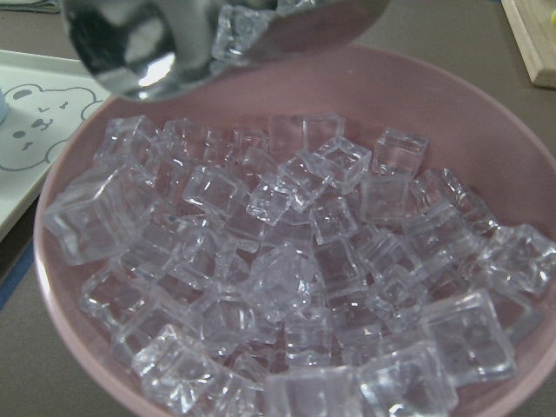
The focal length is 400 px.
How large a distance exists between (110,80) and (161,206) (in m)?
0.055

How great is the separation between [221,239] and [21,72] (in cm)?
30.6

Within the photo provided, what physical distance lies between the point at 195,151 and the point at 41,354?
132 mm

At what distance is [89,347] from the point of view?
114 mm

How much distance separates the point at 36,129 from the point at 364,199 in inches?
10.46

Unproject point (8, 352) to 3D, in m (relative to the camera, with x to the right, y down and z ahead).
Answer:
(-0.141, 0.074, 0.209)

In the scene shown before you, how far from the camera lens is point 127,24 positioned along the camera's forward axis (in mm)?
155

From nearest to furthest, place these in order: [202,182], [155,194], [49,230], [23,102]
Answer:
[49,230] < [155,194] < [202,182] < [23,102]

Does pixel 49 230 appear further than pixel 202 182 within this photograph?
No

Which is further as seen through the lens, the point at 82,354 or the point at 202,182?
the point at 202,182

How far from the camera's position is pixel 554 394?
19.8 cm

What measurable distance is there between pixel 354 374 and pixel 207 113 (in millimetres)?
162

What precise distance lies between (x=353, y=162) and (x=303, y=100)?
5.2 centimetres

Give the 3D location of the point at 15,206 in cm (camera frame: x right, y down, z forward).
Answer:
(-16.6, -0.3, 25.4)

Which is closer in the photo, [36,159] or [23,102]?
[36,159]

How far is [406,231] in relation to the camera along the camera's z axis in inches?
7.62

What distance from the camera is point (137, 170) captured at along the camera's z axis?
0.579ft

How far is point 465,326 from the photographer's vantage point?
12.6 cm

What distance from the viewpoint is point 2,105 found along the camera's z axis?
1.046 ft

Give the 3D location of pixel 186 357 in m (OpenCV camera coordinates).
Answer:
(-0.027, 0.043, 0.118)

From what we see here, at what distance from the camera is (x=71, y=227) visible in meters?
0.141

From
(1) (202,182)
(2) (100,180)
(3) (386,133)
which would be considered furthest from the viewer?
(3) (386,133)

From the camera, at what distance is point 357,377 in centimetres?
11.3
